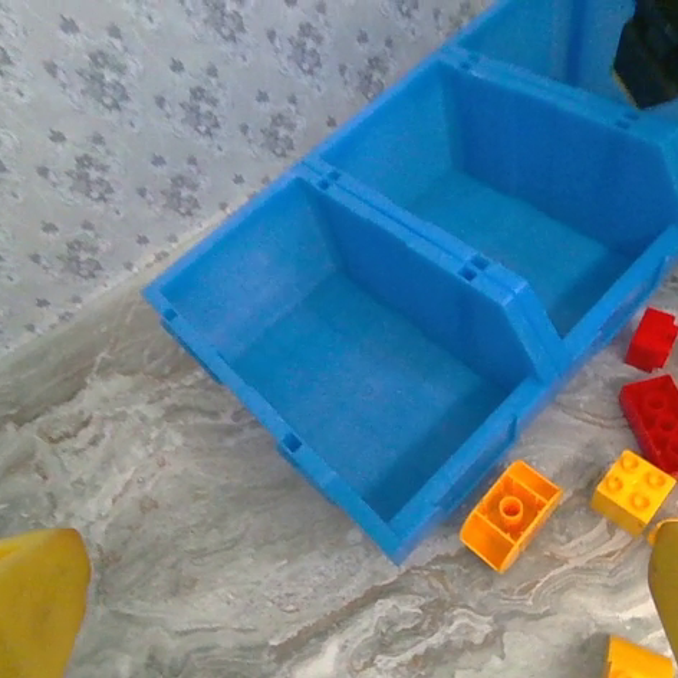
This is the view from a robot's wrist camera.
right or left: where does the blue bin seen at (405, 295) have to go to get to the square yellow brick seen at (632, 489)?
right
Looking at this image, if the gripper moves 8 centimetres forward, will the fingertips stop short of the square yellow brick seen at (632, 489)?
yes
Image-space vertical direction needed to move the blue bin seen at (405, 295) onto the square yellow brick seen at (632, 489): up or down?
down
